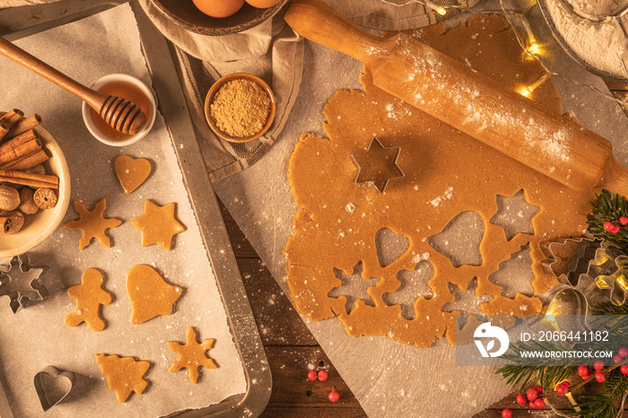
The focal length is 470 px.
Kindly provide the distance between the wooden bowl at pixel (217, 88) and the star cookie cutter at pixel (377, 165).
169 millimetres
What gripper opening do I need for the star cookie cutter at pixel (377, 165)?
47 millimetres
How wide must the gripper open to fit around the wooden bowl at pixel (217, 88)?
67 millimetres
